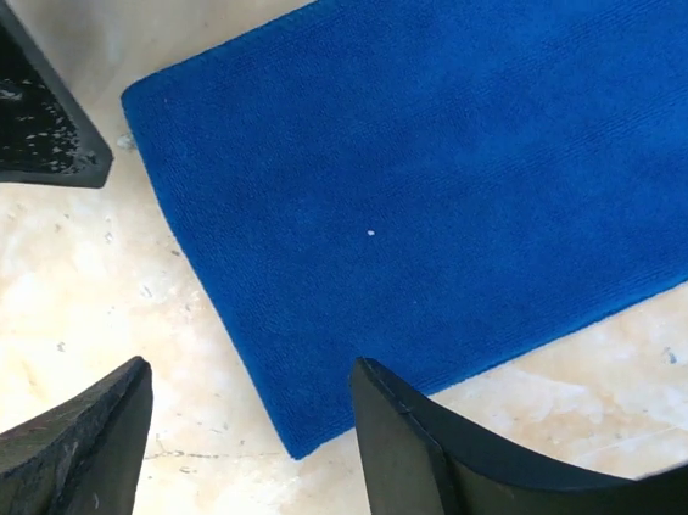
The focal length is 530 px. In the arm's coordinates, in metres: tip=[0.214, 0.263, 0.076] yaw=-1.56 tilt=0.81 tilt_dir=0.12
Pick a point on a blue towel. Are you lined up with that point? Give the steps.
Blue towel: pixel (452, 171)
Going straight down, the gripper lands at: (273, 339)
Gap right in the image ~ 0.065 m
Gap up in the image ~ 0.063 m
Image right, in the arm's axes = (cos(yaw), sin(yaw)) = (cos(-1.56), sin(-1.56)) = (0.011, -1.000)
Image up, in the arm's axes = (-sin(yaw), cos(yaw)) = (1.000, 0.011)
Move = gap right * image right + gap up * image up = 0.065 * (0.011, -1.000) + 0.063 * (1.000, 0.011) = (0.064, -0.064) m
New position = tip + move = (0.214, 0.263) + (0.064, -0.064) = (0.278, 0.199) m
Length of the move = sqrt(0.064**2 + (-0.064)**2) = 0.091 m
Lined up (within 0.02 m)? 0.091 >= 0.02, so no
